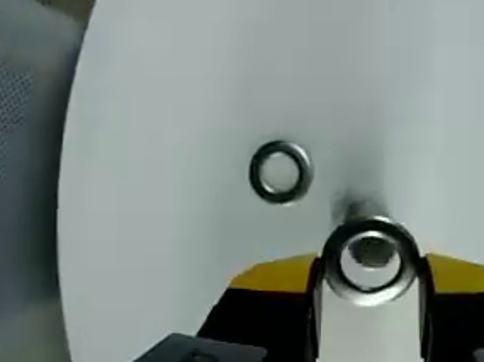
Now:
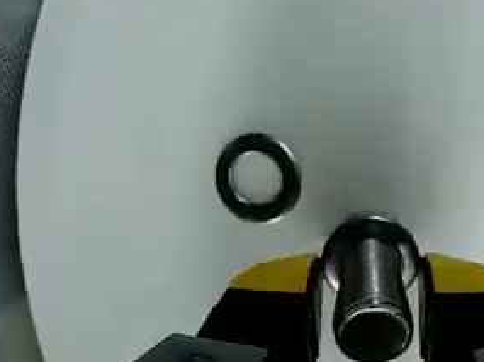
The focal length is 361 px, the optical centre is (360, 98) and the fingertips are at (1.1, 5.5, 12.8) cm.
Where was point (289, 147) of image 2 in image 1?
[305, 151]
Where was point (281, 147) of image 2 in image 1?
[299, 151]
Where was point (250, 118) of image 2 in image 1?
[274, 129]
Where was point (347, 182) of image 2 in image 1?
[350, 185]
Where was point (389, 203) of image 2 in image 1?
[391, 205]
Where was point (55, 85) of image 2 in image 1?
[100, 101]
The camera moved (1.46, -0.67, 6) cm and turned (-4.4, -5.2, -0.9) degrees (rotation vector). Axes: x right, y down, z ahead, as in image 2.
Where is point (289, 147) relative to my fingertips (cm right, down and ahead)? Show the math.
In image 1: (305, 151)
Lens distortion: small
Corrected for the turn = (305, 151) rotated by (4.4, 5.2, 0.9) degrees = (338, 122)
Shift in x = 338 - 289 = 49 px
Pixels from centre = 338 - 360 = -22 px
Depth = (focal length · move right - pixels from centre · move ahead) / shift = (361 · 1.46 - (-22) · 6) / 49 = (527.06 - (-132)) / 49 = 659.06 / 49 = 13.5 cm
Right of the camera = (x - centre x) · depth / focal length = (289 - 360) · 13.5 / 361 = -2.7 cm
Down from the camera = (y - centre y) · depth / focal length = (147 - 98) · 13.5 / 361 = 1.8 cm
From the fingertips = (right, down, depth) - fingertips = (-2.7, 1.8, 13.5) - (1.1, 5.5, 12.8) = (-3.8, -3.7, 0.7) cm
Would the fingertips close on that exact spot? no
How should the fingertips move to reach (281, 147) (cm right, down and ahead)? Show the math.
In image 1: (299, 151)
Lens distortion: small
Corrected for the turn = (299, 151) rotated by (4.4, 5.2, 0.9) degrees = (332, 122)
Shift in x = 332 - 281 = 51 px
Pixels from centre = 332 - 360 = -28 px
Depth = (focal length · move right - pixels from centre · move ahead) / shift = (361 · 1.46 - (-28) · 6) / 51 = (527.06 - (-168)) / 51 = 695.06 / 51 = 13.6 cm
Right of the camera = (x - centre x) · depth / focal length = (281 - 360) · 13.6 / 361 = -3.0 cm
Down from the camera = (y - centre y) · depth / focal length = (147 - 98) · 13.6 / 361 = 1.8 cm
From the fingertips = (right, down, depth) - fingertips = (-3.0, 1.8, 13.6) - (1.1, 5.5, 12.8) = (-4.1, -3.7, 0.8) cm
Would the fingertips close on that exact spot? no
